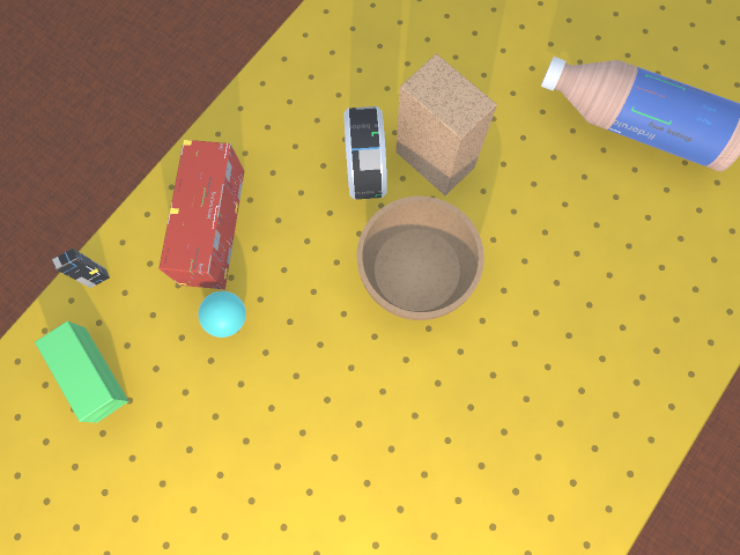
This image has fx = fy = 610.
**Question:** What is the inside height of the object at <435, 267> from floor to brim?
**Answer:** around 0.05 meters

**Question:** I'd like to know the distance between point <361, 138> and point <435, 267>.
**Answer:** around 0.14 meters

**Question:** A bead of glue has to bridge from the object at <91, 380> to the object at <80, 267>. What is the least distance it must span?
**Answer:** around 0.04 meters

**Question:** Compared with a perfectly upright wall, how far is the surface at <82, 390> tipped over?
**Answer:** around 90 deg

